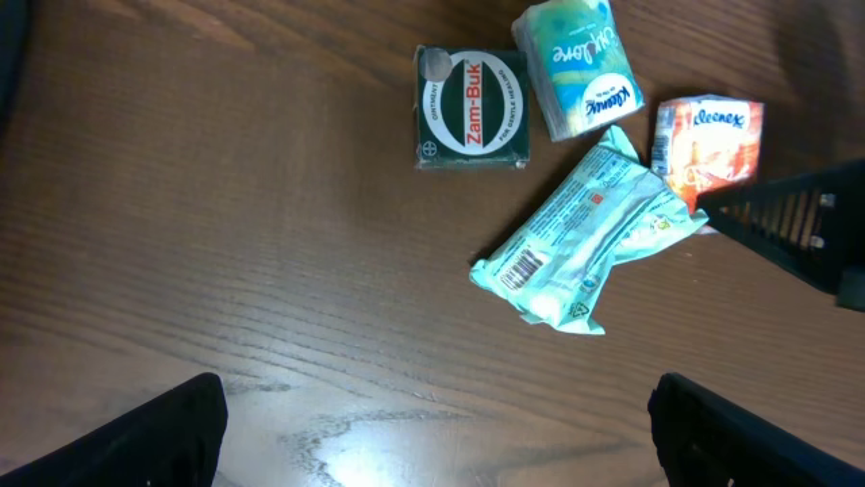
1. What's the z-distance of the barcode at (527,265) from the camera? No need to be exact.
Depth: 24 centimetres.
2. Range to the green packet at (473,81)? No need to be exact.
That's 24 centimetres.
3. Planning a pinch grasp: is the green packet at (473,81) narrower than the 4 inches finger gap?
Yes.
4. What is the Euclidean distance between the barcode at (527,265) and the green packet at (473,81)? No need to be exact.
10 centimetres
